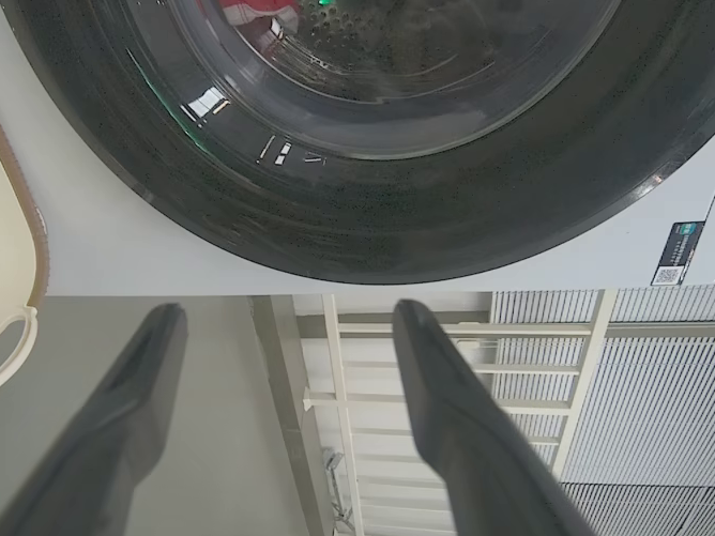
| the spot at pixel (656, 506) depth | 2.55m |
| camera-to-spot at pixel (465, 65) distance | 0.41m |
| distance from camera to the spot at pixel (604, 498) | 2.52m |
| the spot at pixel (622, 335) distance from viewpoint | 1.84m |
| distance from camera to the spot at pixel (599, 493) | 2.50m |
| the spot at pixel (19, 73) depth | 0.38m |
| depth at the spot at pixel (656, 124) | 0.36m |
